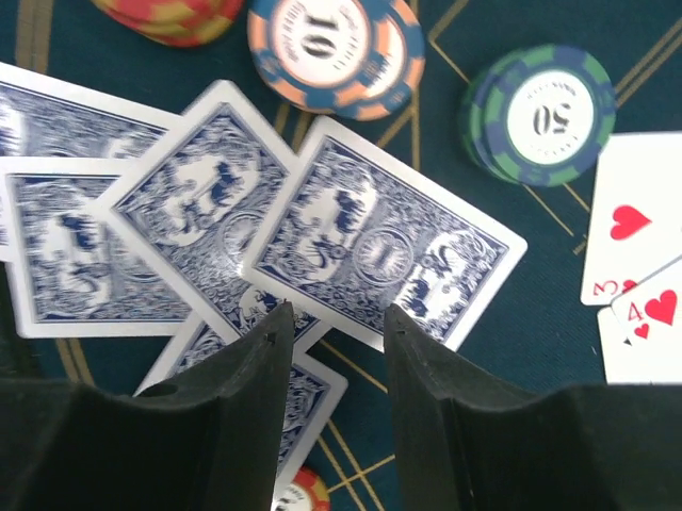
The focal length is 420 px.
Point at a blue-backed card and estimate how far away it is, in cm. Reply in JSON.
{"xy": [79, 284], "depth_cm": 14.6}
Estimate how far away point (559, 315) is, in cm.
16.2
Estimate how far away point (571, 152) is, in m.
0.13
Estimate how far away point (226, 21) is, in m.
0.12
